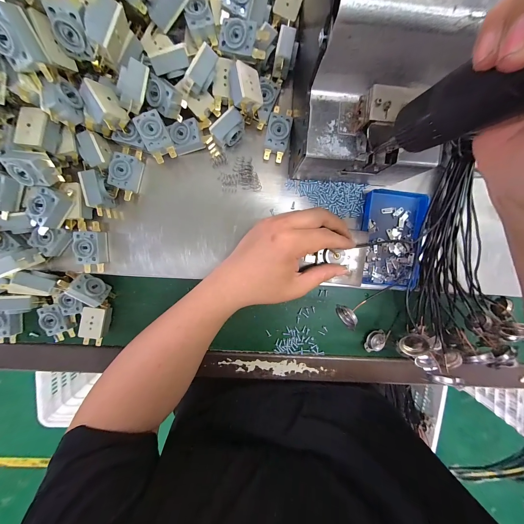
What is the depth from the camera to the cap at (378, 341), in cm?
31.2
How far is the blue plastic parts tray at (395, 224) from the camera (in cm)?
27.9
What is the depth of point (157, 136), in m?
0.226
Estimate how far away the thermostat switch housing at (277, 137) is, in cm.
25.7
